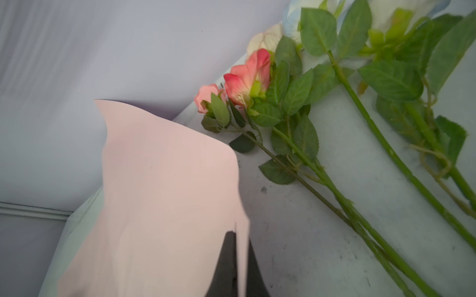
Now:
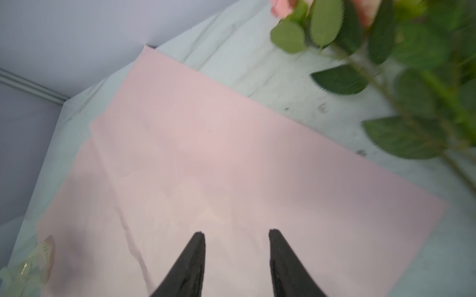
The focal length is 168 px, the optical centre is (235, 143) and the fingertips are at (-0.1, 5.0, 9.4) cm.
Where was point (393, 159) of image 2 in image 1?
[280, 188]
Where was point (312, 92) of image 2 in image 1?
[231, 154]
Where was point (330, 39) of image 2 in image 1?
[226, 122]
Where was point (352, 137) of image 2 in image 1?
[257, 179]
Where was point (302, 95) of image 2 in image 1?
[226, 156]
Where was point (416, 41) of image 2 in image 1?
[265, 112]
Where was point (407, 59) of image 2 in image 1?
[264, 123]
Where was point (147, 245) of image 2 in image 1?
out of view
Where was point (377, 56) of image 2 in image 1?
[251, 126]
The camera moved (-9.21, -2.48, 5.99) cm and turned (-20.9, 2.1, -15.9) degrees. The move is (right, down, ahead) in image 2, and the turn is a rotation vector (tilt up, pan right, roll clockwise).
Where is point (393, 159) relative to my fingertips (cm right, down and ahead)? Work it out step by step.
Match in image 1: (280, 188)
Lens distortion: small
Without the rotation = (280, 188) rotated by (20.9, -2.1, 15.9) degrees = (267, 136)
Parallax in x = 267 - 393 = -126 px
Pixels from centre = 267 - 235 = 32 px
Depth = (focal length · move right - pixels from centre · move ahead) / parallax = (168 · (-9.21) - 32 · 5.99) / (-126) = (-1547.28 - 191.68) / (-126) = -1738.96 / (-126) = 13.8 cm
Right of the camera ≈ 13.1 cm
Down from the camera ≈ 1.2 cm
Offset = (right, down, depth) - fingertips = (13.1, 1.2, 13.8) - (-0.1, 5.0, 9.4) = (13.2, -3.8, 4.4) cm
Between the fingers? no
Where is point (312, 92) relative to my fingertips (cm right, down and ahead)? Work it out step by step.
Match in image 1: (231, 154)
Lens distortion: small
Without the rotation = (231, 154) rotated by (20.9, -2.1, 15.9) degrees = (230, 89)
Parallax in x = 230 - 312 = -82 px
Pixels from centre = 230 - 235 = -5 px
Depth = (focal length · move right - pixels from centre · move ahead) / parallax = (168 · (-9.21) - (-5) · 5.99) / (-82) = (-1547.28 - (-29.95)) / (-82) = -1517.33 / (-82) = 18.5 cm
Right of the camera ≈ 8.5 cm
Down from the camera ≈ -5.3 cm
Offset = (right, down, depth) - fingertips = (8.5, -5.3, 18.5) - (-0.1, 5.0, 9.4) = (8.6, -10.3, 9.1) cm
Between the fingers? no
